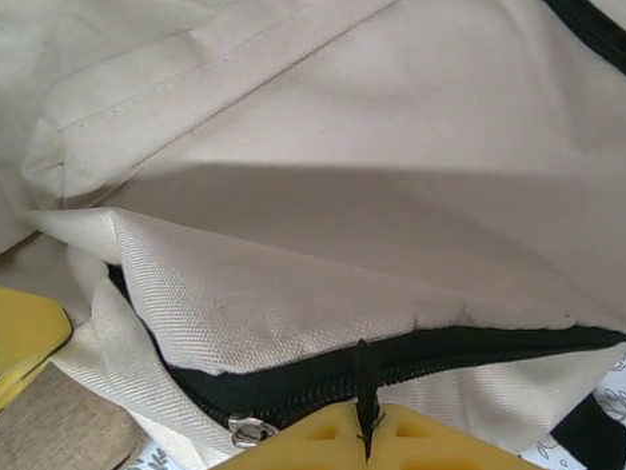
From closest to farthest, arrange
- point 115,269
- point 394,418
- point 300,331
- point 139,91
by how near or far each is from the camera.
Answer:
1. point 394,418
2. point 300,331
3. point 115,269
4. point 139,91

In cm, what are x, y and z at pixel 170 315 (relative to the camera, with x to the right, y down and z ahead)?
(-4.0, 2.3, 15.0)

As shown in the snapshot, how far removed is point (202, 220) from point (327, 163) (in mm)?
54

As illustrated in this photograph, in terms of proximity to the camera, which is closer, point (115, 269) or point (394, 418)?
point (394, 418)

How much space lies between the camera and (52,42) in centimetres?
25.7

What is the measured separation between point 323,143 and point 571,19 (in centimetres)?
12.2

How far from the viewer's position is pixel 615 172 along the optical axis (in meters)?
0.20

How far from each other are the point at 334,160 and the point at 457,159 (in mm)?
48

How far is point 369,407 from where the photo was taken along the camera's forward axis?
0.282 ft

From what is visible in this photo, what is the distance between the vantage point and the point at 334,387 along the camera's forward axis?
13.8cm

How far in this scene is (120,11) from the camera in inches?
9.72

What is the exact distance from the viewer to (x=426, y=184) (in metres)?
0.20

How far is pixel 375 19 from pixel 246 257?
0.382 ft

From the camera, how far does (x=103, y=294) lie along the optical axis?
7.30 inches

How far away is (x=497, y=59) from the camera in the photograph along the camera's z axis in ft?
0.68

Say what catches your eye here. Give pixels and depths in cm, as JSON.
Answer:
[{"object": "dark zipper", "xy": [490, 346], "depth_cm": 15.6}, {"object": "metal slider", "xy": [247, 429], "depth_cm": 14.1}]

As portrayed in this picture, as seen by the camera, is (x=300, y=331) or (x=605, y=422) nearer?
(x=300, y=331)

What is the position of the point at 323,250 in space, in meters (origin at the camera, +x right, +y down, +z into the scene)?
(0.004, 0.006, 0.194)
